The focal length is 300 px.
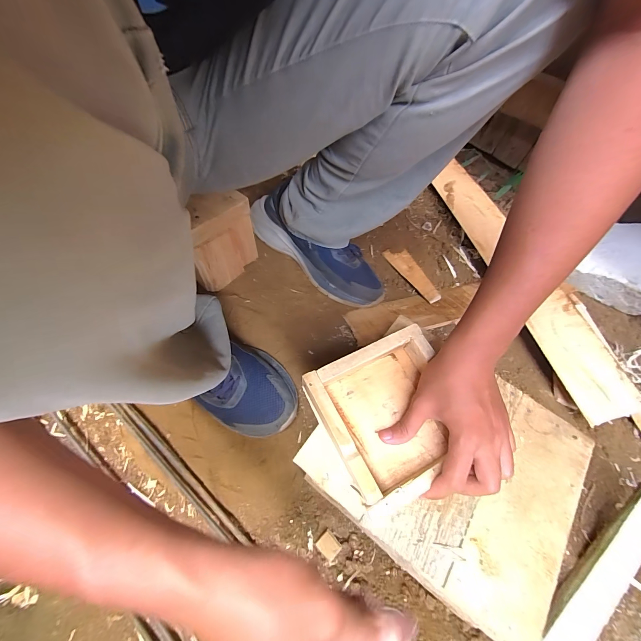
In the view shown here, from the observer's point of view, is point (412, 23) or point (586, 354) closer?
point (412, 23)

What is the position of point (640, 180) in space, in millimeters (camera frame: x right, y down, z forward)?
(229, -100, 216)

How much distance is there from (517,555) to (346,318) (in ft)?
1.176

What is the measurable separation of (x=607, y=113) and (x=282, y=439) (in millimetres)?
451

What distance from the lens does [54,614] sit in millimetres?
380

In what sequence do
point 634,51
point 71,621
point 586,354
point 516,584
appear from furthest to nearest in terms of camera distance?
point 586,354
point 71,621
point 516,584
point 634,51

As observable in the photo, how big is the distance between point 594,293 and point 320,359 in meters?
0.632

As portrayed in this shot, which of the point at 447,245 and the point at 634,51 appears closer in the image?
the point at 634,51

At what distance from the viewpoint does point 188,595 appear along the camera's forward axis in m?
0.160

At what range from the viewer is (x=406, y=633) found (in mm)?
193

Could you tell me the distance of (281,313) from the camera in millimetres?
503

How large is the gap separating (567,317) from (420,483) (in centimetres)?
43.6

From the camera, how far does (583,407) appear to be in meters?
0.447

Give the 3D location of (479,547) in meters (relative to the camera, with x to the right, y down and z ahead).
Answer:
(0.157, 0.224, 0.297)

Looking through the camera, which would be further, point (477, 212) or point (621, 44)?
point (477, 212)

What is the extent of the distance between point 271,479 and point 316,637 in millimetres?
267

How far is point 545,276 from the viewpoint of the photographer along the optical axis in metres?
0.255

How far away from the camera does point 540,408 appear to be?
14.41 inches

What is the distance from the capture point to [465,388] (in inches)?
11.38

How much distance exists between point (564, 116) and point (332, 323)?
36.7 centimetres

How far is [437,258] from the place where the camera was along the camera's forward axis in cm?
62.2

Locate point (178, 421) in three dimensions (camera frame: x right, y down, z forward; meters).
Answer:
(-0.218, 0.155, 0.461)

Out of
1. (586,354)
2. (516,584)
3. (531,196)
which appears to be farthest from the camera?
(586,354)
